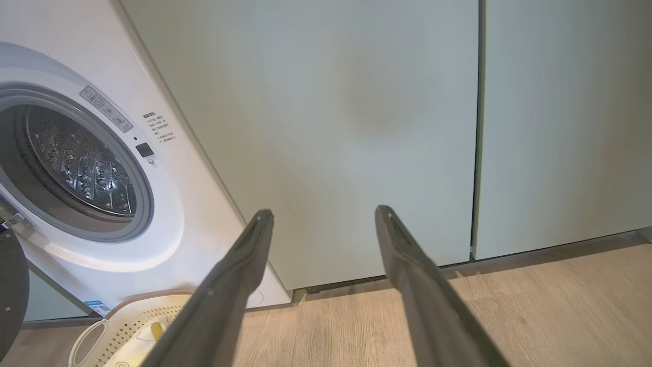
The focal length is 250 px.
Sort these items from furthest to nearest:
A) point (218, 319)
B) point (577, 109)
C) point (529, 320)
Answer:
point (529, 320) → point (577, 109) → point (218, 319)

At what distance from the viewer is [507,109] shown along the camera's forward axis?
1.157 ft

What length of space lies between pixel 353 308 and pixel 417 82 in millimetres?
519

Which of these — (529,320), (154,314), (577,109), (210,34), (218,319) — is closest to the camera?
(218,319)

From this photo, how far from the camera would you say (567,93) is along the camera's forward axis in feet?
1.10

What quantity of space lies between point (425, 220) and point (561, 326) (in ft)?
1.08

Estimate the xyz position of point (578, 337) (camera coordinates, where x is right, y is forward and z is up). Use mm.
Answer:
(463, 420, -280)

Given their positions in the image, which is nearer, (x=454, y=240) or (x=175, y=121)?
(x=175, y=121)

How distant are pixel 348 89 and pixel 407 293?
31.3 cm

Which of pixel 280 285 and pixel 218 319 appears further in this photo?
pixel 280 285

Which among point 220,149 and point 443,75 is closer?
point 443,75

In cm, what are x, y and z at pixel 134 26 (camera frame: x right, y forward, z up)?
(-24.6, 30.7, 20.4)

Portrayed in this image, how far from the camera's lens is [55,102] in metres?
0.37

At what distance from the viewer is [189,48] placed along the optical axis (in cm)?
31.8

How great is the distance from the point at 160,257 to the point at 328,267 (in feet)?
1.26

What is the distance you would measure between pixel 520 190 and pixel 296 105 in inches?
16.14

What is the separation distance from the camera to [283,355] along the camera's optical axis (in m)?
0.55

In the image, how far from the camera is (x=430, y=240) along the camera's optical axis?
0.50m

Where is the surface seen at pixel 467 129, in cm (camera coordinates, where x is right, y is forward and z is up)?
(21.5, 37.0, 8.2)

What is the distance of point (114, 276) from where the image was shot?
59.4cm

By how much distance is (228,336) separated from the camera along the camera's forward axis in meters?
0.07

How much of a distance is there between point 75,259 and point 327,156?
0.67 m

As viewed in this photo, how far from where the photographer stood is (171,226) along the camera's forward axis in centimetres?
51.0
